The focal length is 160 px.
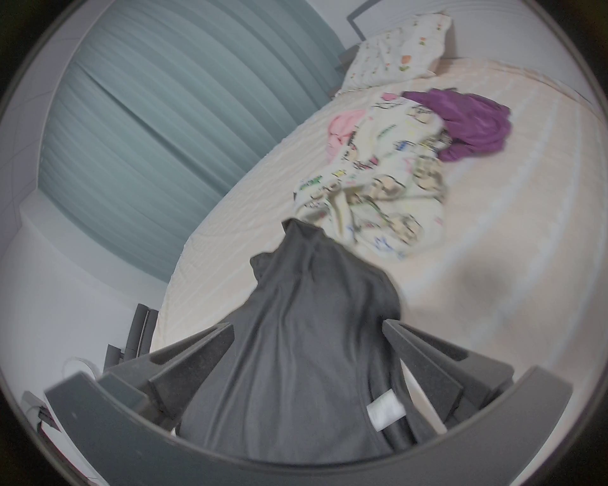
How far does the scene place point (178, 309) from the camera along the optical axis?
0.55 meters

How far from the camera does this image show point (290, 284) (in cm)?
23.6

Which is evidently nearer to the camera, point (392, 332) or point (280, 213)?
point (392, 332)

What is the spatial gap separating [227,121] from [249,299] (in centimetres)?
136.7

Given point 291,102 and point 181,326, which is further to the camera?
point 291,102

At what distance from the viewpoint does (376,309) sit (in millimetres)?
144

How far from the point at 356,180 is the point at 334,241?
7.9 cm

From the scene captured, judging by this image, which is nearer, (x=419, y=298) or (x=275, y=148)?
(x=419, y=298)

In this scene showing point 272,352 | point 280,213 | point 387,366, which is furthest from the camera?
point 280,213

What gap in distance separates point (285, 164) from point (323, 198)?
479 millimetres

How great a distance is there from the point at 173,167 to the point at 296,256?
5.148 ft

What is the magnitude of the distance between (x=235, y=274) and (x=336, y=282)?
0.923 ft

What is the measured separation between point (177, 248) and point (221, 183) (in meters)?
1.04

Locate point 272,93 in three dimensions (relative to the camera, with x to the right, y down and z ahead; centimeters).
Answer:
(-23.4, -112.6, 96.0)

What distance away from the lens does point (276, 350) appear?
0.650 feet

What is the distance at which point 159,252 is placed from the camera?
1632 millimetres

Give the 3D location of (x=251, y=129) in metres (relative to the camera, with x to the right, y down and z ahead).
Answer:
(-0.415, -0.893, 1.103)

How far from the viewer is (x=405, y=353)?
0.211ft

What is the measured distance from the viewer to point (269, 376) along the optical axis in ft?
0.59

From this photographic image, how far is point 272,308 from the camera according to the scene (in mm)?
234

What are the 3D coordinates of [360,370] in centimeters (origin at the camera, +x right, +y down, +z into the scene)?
(5.4, 12.3, 12.8)

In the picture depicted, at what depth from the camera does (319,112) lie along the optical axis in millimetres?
853

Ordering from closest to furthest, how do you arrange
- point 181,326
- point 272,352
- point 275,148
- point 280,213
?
point 272,352
point 280,213
point 181,326
point 275,148
